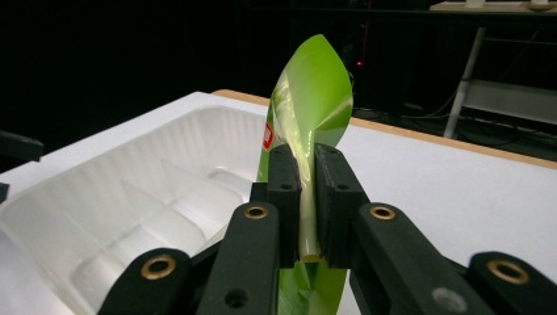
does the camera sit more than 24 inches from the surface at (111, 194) No
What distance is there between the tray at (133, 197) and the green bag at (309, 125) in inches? 10.1 inches
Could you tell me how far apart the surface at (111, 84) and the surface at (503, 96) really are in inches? 65.7 inches
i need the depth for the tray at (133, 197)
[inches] 11.9 inches
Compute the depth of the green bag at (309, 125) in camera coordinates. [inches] 4.5 inches
